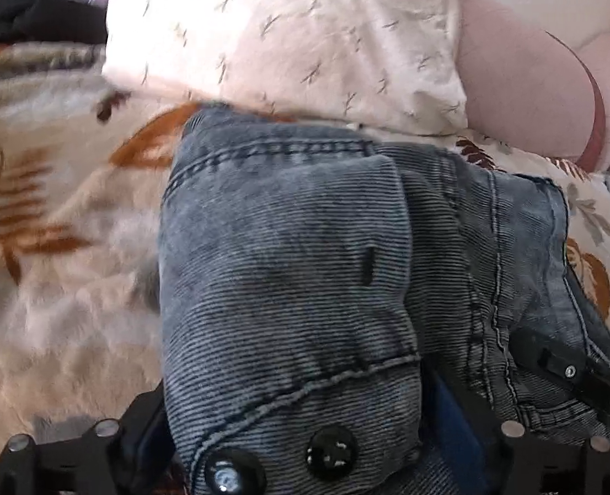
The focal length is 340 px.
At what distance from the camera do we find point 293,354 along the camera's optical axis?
0.247 feet

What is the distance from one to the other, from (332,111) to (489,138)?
27.2 centimetres

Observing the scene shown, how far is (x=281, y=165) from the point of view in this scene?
0.336 feet

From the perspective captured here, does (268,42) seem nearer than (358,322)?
No

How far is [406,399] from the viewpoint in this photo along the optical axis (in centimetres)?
8.1

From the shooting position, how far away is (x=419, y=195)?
113 millimetres

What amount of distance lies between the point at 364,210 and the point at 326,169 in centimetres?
1.7

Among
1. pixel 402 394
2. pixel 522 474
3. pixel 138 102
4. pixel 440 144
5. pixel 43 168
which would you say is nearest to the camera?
pixel 522 474

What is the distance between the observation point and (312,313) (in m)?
0.082

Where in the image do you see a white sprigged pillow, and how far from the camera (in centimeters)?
[288,10], 23.7 centimeters

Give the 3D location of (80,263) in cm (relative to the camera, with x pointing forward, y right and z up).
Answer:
(15.3, -12.1, -0.7)

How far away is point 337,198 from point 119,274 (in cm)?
12.4

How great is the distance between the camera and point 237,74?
0.846 feet

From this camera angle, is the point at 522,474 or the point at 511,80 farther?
the point at 511,80

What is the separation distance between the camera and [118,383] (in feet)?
0.405

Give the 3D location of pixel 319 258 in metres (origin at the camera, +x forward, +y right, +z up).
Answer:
(0.087, 0.004, -0.003)

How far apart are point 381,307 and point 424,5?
14.92 inches

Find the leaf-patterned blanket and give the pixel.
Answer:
(7, 275)

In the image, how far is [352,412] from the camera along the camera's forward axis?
7.5 centimetres
